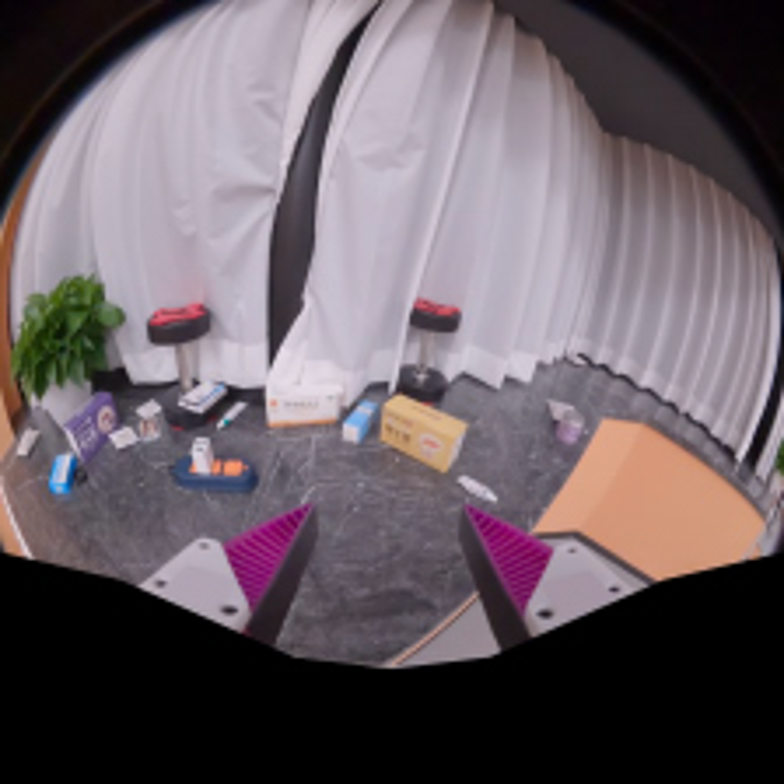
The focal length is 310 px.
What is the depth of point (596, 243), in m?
1.26
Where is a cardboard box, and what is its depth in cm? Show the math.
Location: (425, 432)
Opposite edges: (381, 411), (456, 448)
Apparent size = sqrt((456 - 381)**2 + (448 - 411)**2) = 84 px
Physical size ~ 18.0 cm
Depth = focal length * physical size / apparent size = 310 * 18.0 / 84 = 66.4 cm
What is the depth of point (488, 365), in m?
1.01
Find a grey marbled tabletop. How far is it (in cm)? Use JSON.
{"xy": [386, 491], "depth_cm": 56.6}
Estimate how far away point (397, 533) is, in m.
0.48
